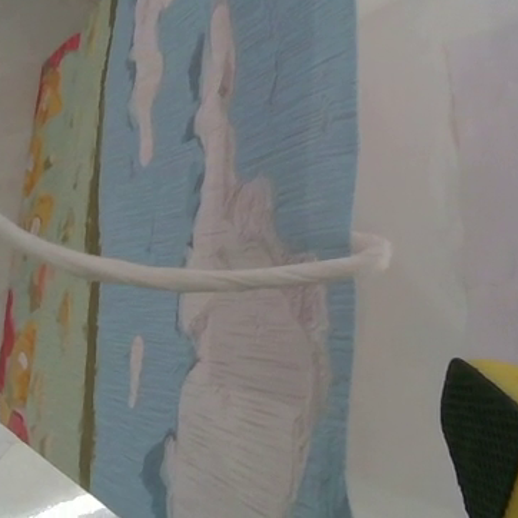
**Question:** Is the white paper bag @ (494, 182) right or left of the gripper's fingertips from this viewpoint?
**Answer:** right

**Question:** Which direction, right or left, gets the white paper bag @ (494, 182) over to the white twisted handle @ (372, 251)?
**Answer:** left

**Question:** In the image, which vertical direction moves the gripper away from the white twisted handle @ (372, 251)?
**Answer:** down

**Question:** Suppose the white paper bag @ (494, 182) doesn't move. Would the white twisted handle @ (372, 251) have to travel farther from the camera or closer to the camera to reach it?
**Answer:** farther

